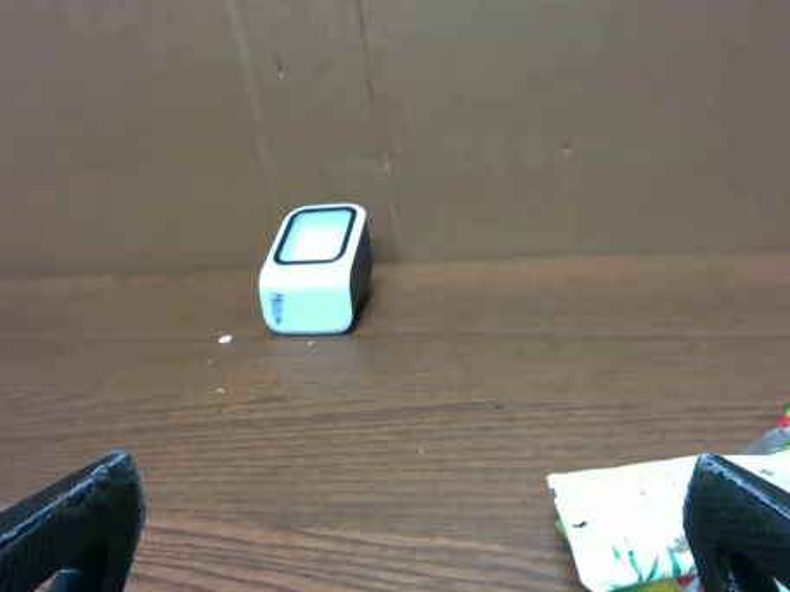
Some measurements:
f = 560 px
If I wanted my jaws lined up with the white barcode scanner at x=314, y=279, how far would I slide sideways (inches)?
3.6 in left
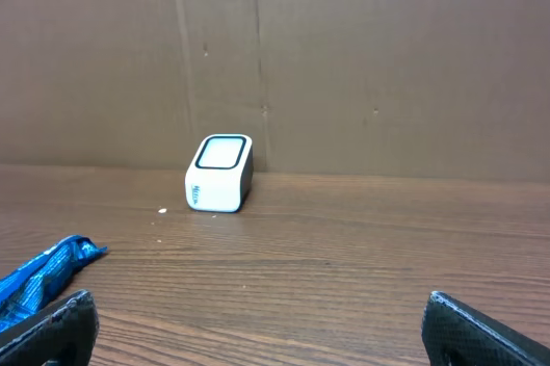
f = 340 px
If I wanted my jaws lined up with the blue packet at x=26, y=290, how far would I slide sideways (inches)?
9.4 in left
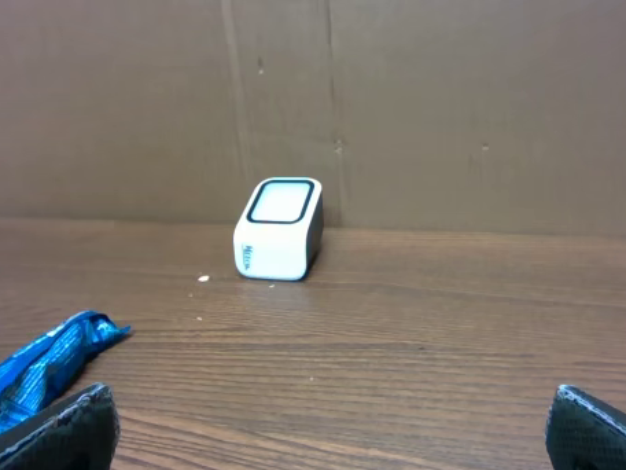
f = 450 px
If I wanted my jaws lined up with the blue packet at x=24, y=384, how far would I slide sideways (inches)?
9.4 in left
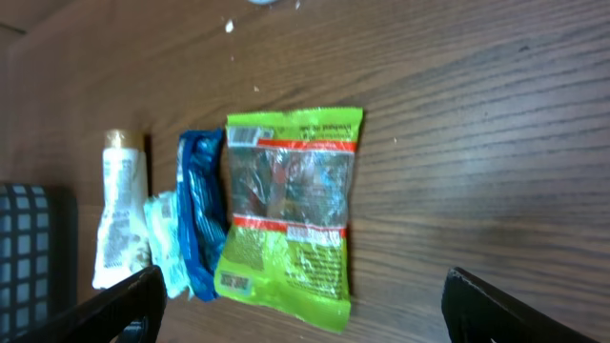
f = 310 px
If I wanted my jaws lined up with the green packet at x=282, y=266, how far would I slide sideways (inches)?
0.7 in left
